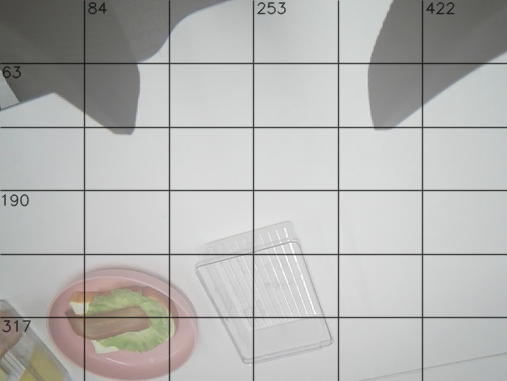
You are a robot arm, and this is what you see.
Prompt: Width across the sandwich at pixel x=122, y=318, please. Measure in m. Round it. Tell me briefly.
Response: Around 0.15 m across.

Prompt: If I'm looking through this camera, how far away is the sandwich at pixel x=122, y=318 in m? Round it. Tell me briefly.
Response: Estimated at 0.54 m.

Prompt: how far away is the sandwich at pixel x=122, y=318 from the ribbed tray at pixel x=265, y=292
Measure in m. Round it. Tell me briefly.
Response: They're about 0.20 m apart.

